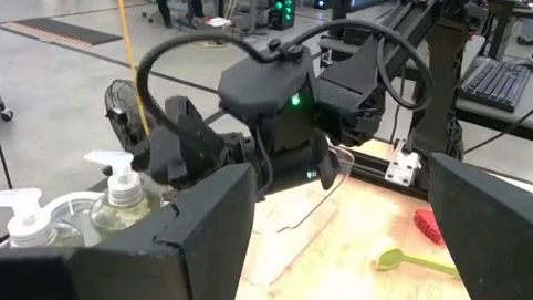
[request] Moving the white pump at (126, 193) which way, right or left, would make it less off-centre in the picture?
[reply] Right
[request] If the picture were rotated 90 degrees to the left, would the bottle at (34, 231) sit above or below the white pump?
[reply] Below
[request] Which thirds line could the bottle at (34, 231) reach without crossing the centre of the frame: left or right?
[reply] Left
